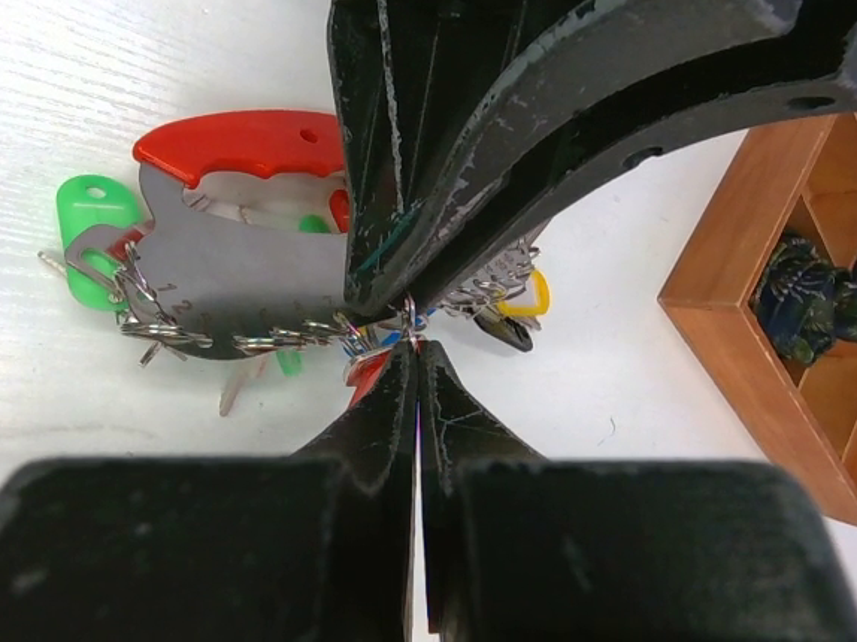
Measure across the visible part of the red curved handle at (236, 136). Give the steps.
True span ≈ 1.8 cm
Opposite edges: (235, 113), (239, 171)
Apparent span = sqrt((239 - 235)^2 + (171 - 113)^2) = 58 px
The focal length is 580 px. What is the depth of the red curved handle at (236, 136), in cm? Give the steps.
Depth = focal length * true span / apparent span = 580 * 1.8 / 58 = 18.0 cm
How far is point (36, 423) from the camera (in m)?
0.175
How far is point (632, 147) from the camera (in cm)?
11.5
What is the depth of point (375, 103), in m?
0.141
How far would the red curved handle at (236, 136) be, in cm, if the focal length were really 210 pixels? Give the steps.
Depth = focal length * true span / apparent span = 210 * 1.8 / 58 = 6.5 cm
